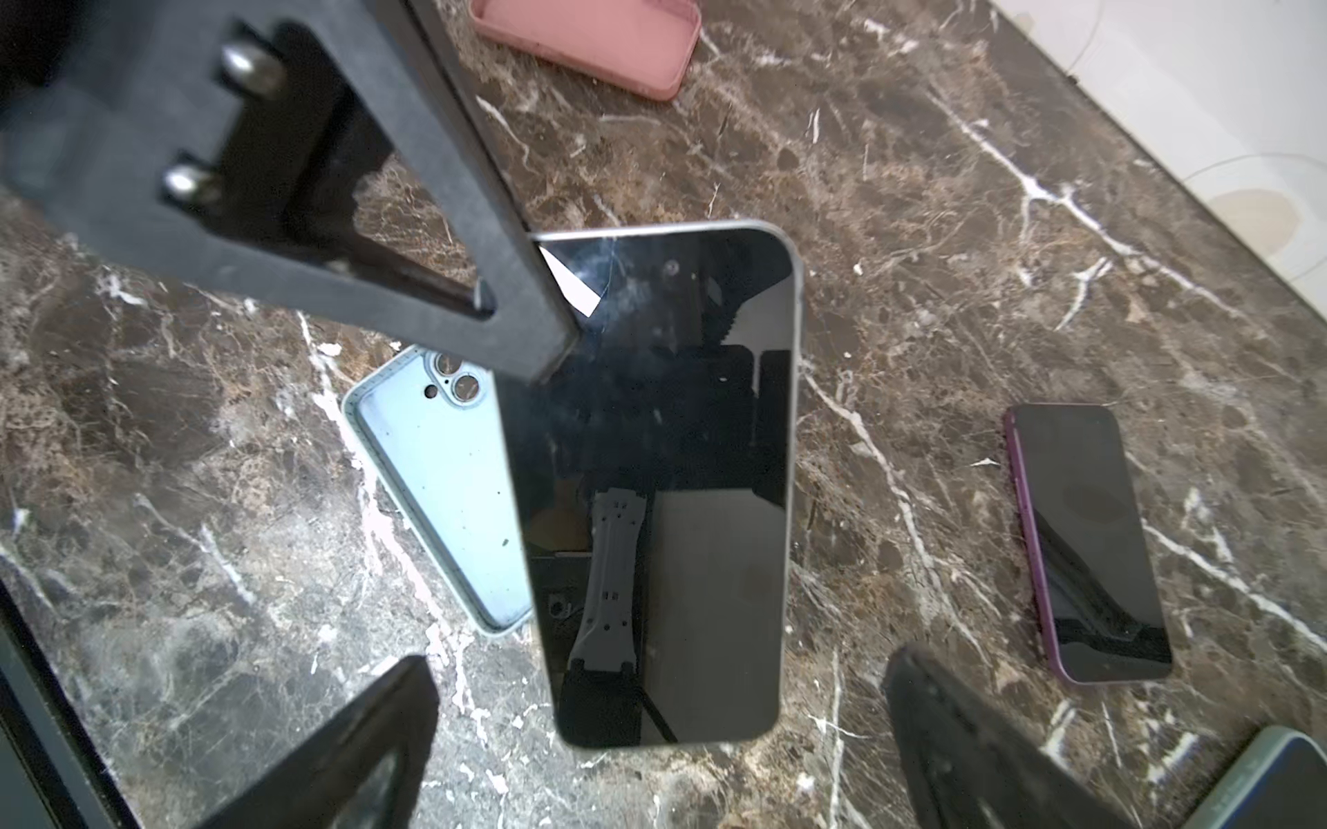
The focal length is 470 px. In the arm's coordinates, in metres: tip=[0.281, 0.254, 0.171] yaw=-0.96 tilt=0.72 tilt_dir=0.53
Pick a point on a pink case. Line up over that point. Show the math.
Pink case: at (629, 41)
Where the gripper would land: (649, 642)
Gap right in the image ≈ -0.009 m
Gap up in the image ≈ 0.338 m
Image right, in the arm's axes = (cos(yaw), sin(yaw)) = (cos(-0.96), sin(-0.96)) = (0.574, -0.819)
Image up, in the arm's axes = (-sin(yaw), cos(yaw)) = (0.819, 0.574)
Move = gap right × image right + gap up × image up = -0.009 × (0.574, -0.819) + 0.338 × (0.819, 0.574) = (0.272, 0.201) m
Target = tip + move = (0.281, 0.254) + (0.272, 0.201) = (0.553, 0.455) m
Distance to move = √(0.272² + 0.201²) = 0.338 m
Lined up before the move (within 0.02 m)? 0.338 ≥ 0.02, so no
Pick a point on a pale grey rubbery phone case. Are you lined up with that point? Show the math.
Pale grey rubbery phone case: at (435, 447)
Where the gripper would land: (649, 642)
Gap right in the image ≈ -0.111 m
Gap up in the image ≈ 0.072 m
Image right, in the arm's axes = (cos(yaw), sin(yaw)) = (cos(-0.96), sin(-0.96)) = (0.574, -0.819)
Image up, in the arm's axes = (-sin(yaw), cos(yaw)) = (0.819, 0.574)
Move = gap right × image right + gap up × image up = -0.111 × (0.574, -0.819) + 0.072 × (0.819, 0.574) = (-0.005, 0.132) m
Target = tip + move = (0.281, 0.254) + (-0.005, 0.132) = (0.276, 0.386) m
Distance to move = √((-0.005)² + 0.132²) = 0.132 m
Lined up (within 0.02 m)? 0.132 ≥ 0.02, so no
